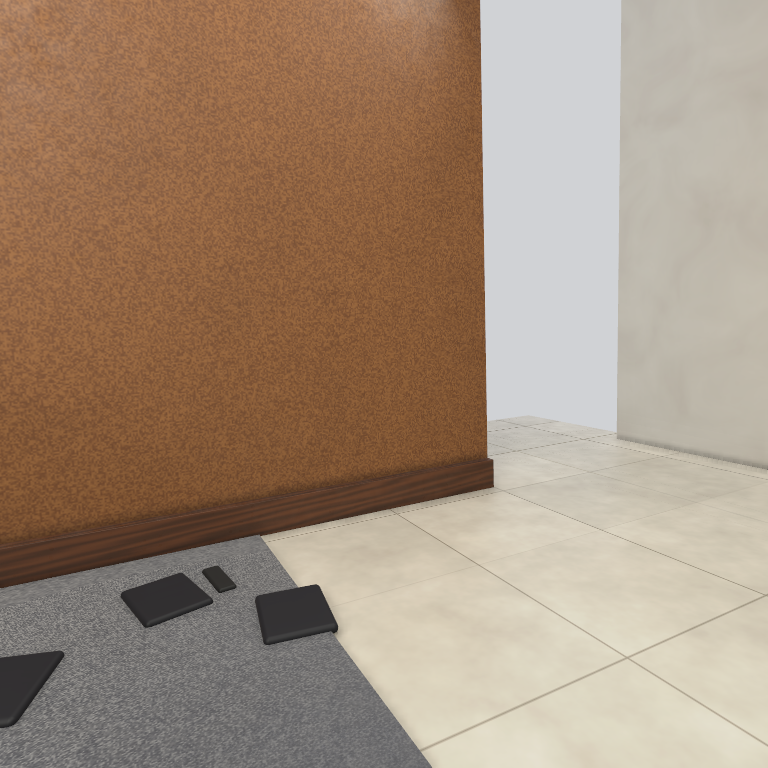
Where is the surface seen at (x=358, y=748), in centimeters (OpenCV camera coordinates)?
(-4.2, 59.7, 87.9)

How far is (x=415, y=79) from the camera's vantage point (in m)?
2.00

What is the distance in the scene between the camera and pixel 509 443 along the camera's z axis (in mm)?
3068

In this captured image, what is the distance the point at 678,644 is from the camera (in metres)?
1.14

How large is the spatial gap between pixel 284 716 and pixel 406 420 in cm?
125.3

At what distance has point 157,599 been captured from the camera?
4.491 ft

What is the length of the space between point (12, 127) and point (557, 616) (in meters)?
1.90

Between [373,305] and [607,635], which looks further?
[373,305]

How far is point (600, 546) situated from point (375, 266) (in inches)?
47.68

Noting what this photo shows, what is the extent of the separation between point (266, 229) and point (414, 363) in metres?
0.74

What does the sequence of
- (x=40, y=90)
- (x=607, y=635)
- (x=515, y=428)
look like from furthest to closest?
(x=515, y=428), (x=40, y=90), (x=607, y=635)

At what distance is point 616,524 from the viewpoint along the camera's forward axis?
1.81 meters

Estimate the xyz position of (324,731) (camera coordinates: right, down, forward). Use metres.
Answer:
(-0.102, 0.595, 0.918)

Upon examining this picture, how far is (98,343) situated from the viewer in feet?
5.23

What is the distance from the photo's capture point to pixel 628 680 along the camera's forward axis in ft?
3.40

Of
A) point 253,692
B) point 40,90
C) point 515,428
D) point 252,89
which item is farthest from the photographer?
point 515,428

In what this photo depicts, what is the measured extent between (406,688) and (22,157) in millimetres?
1654

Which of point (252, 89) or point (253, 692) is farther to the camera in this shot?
point (252, 89)

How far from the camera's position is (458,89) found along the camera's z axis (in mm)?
2081

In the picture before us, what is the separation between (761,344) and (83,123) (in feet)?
8.88

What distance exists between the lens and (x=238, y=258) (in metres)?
1.76

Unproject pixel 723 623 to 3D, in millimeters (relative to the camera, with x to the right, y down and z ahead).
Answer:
(768, 542, 1214)

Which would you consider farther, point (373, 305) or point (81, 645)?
point (373, 305)
